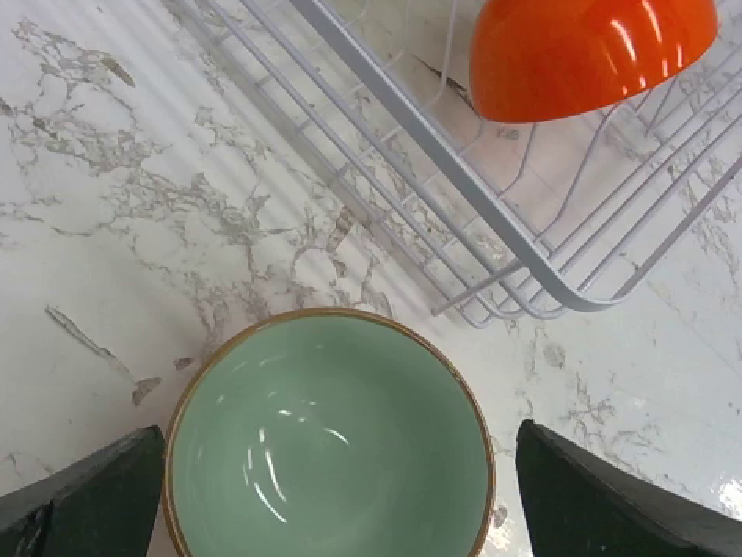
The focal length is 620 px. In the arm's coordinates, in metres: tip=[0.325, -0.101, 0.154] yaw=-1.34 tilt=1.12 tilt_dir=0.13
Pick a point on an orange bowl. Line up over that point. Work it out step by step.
Orange bowl: pixel (560, 50)
Where the gripper would land: (287, 468)
Offset right in the image ≈ 0.105 m
Offset up in the image ≈ 0.170 m
Image right, in the arm's axes = (cos(yaw), sin(yaw)) = (cos(-1.34), sin(-1.34)) = (0.229, -0.973)
Image up, in the arm's axes = (-sin(yaw), cos(yaw)) = (0.973, 0.229)
Move = offset right × image right + offset up × image up = 0.105 × (0.229, -0.973) + 0.170 × (0.973, 0.229) = (0.189, -0.063) m
New position = tip + move = (0.325, -0.101) + (0.189, -0.063) = (0.514, -0.164) m
Length of the move = √(0.189² + (-0.063)²) = 0.199 m
Lined up already (within 0.02 m)? 0.199 ≥ 0.02, so no
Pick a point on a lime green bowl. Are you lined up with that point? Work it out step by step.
Lime green bowl: pixel (330, 471)
Where the gripper would land: (287, 468)
Offset right in the image ≈ 0.018 m
Offset up in the image ≈ 0.000 m
Image right, in the arm's axes = (cos(yaw), sin(yaw)) = (cos(-1.34), sin(-1.34)) = (0.229, -0.973)
Image up, in the arm's axes = (-sin(yaw), cos(yaw)) = (0.973, 0.229)
Move = offset right × image right + offset up × image up = 0.018 × (0.229, -0.973) + 0.000 × (0.973, 0.229) = (0.004, -0.018) m
New position = tip + move = (0.325, -0.101) + (0.004, -0.018) = (0.329, -0.119) m
Length of the move = √(0.004² + (-0.018)²) = 0.018 m
Lined up (within 0.02 m)? 0.018 < 0.02, so yes
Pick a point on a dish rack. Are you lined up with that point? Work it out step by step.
Dish rack: pixel (540, 220)
Where the gripper would land: (287, 468)
Offset right in the image ≈ 0.147 m
Offset up in the image ≈ 0.144 m
Image right, in the arm's axes = (cos(yaw), sin(yaw)) = (cos(-1.34), sin(-1.34)) = (0.229, -0.973)
Image up, in the arm's axes = (-sin(yaw), cos(yaw)) = (0.973, 0.229)
Move = offset right × image right + offset up × image up = 0.147 × (0.229, -0.973) + 0.144 × (0.973, 0.229) = (0.174, -0.110) m
New position = tip + move = (0.325, -0.101) + (0.174, -0.110) = (0.499, -0.211) m
Length of the move = √(0.174² + (-0.110)²) = 0.206 m
Lined up (within 0.02 m)? 0.206 ≥ 0.02, so no
